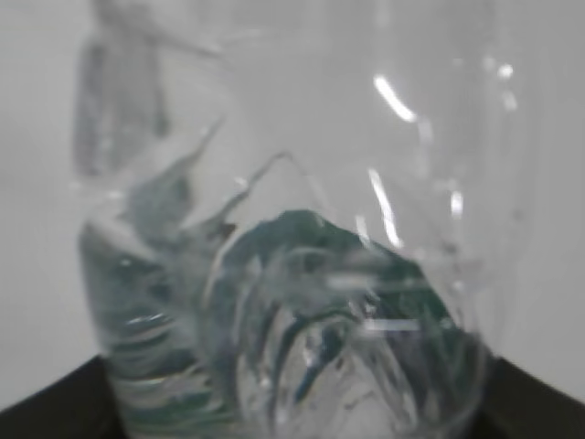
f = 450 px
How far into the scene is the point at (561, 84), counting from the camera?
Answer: 33.3 cm
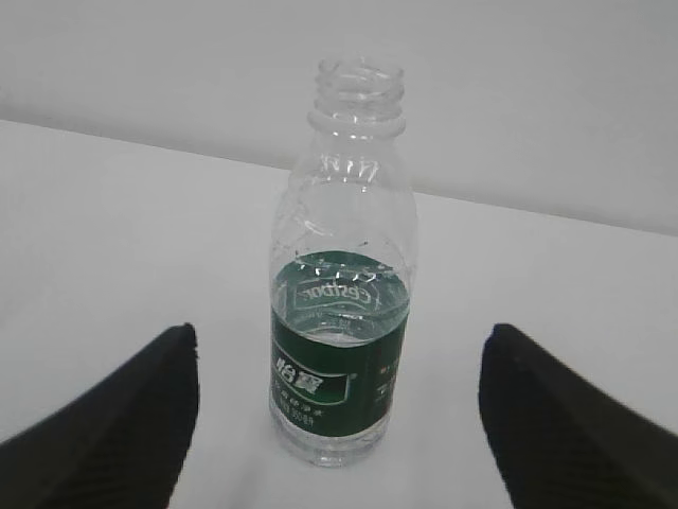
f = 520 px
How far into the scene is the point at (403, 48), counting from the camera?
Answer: 42.2 cm
